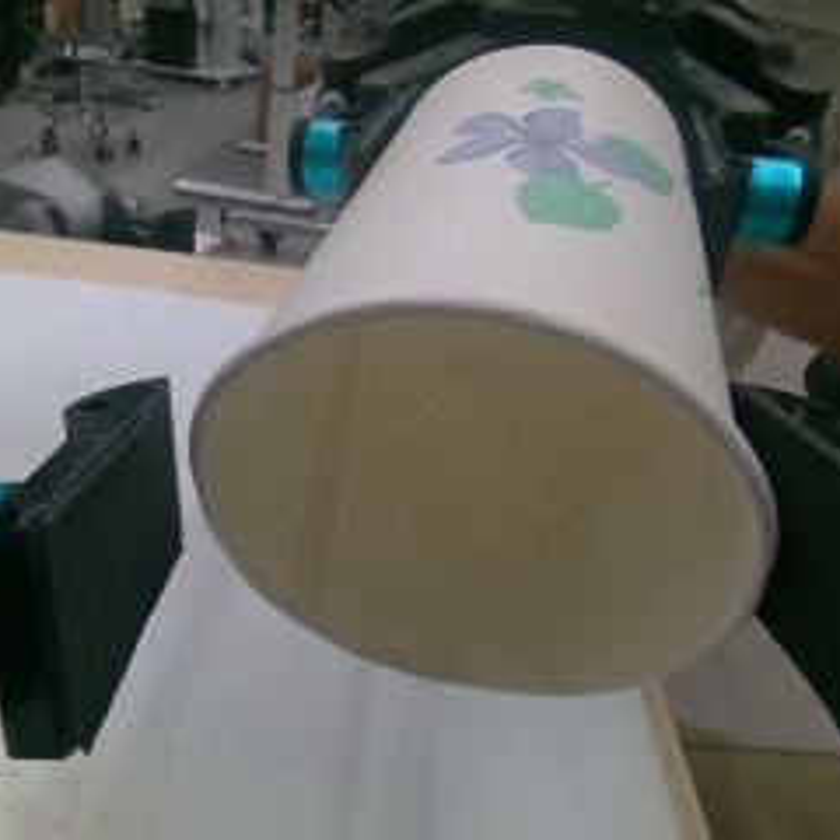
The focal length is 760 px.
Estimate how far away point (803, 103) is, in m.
0.155
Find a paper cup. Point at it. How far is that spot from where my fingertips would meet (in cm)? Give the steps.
Where the fingertips would meet: pixel (439, 470), depth ≈ 11.4 cm
Paper cup: pixel (484, 491), depth ≈ 8.7 cm
Forward = object depth - fingertip depth = 8.7 - 11.4 = -2.7 cm
Right of the fingertips ≈ 0.3 cm
Down from the fingertips ≈ 0.1 cm
Total distance = √(forward² + right² + down²) = √((-2.7)² + 0.3² + 0.1²) = 2.7 cm
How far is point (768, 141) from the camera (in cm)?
14.6
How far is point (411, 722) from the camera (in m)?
0.229
